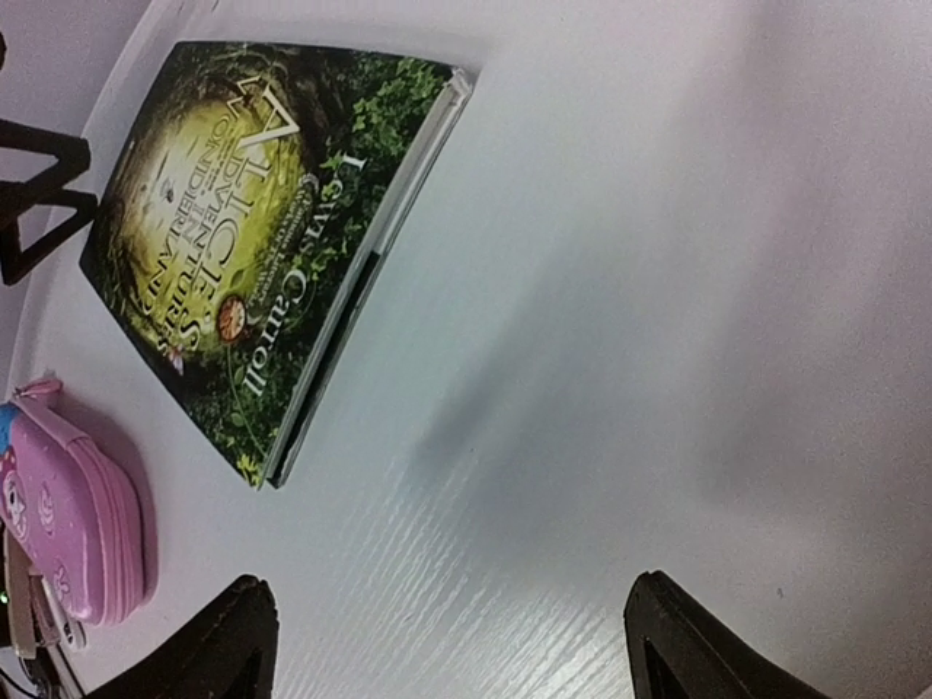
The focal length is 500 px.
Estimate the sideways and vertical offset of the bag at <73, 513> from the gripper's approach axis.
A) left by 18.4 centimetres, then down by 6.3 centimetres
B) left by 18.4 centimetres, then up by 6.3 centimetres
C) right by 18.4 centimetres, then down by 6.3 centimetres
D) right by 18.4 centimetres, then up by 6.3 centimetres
A
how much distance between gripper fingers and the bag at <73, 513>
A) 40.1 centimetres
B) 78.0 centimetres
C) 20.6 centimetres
C
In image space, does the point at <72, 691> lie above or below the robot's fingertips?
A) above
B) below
B
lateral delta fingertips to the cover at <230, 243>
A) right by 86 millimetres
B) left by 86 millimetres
B
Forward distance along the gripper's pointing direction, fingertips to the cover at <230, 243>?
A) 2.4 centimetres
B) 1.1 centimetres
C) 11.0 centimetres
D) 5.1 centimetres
C
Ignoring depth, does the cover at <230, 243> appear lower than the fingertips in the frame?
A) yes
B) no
B
